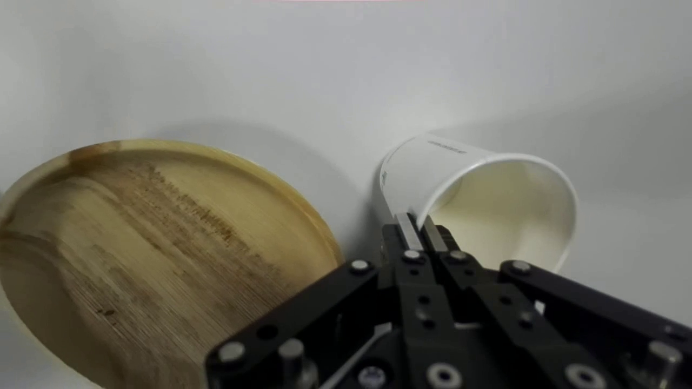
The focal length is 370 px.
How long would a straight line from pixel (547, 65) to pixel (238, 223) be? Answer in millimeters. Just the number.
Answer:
228
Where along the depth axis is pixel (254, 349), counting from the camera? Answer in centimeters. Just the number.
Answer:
8.5
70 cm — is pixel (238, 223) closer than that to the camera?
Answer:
yes
